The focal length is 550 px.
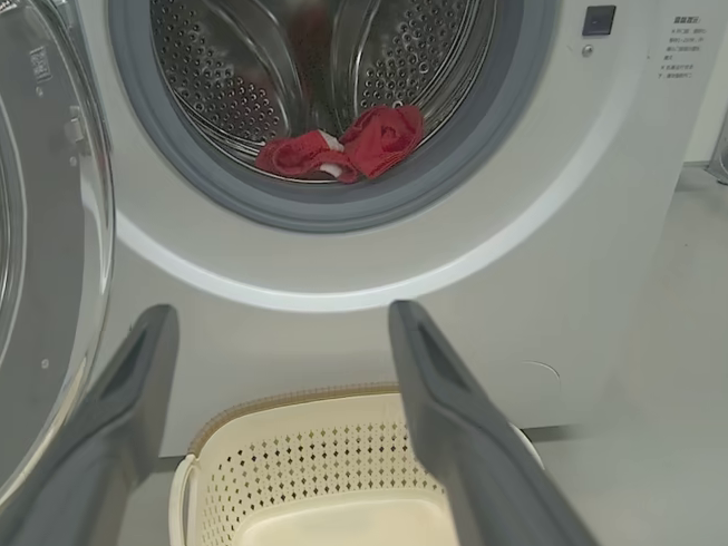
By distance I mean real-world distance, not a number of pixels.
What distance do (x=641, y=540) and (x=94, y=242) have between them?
55.4 centimetres

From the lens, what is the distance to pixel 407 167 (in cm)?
46.3

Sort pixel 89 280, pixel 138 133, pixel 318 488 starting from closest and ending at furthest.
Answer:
pixel 89 280 → pixel 138 133 → pixel 318 488

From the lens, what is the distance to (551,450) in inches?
25.05

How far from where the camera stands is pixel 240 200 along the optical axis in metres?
0.43

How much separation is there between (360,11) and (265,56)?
0.14m

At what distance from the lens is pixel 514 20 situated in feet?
1.29

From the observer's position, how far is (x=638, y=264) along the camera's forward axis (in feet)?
1.68

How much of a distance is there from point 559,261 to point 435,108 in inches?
6.58

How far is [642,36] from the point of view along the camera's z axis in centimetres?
40.0

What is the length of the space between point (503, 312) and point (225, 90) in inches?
17.65

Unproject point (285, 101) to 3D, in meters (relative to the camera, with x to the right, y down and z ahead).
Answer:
(-0.107, -0.231, 0.721)

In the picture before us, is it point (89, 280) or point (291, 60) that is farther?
point (291, 60)

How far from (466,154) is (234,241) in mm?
201

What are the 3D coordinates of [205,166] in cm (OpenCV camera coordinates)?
(-12.4, -8.2, 41.0)

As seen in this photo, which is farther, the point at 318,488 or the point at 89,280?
the point at 318,488

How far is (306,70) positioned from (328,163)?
0.909 feet

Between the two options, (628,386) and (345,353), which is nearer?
(345,353)

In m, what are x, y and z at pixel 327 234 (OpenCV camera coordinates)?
(-0.033, -0.031, 0.465)

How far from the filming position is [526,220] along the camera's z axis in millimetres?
476

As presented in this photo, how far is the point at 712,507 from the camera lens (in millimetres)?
598

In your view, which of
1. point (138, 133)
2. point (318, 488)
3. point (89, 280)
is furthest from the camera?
point (318, 488)

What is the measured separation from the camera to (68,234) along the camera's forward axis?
27.2cm
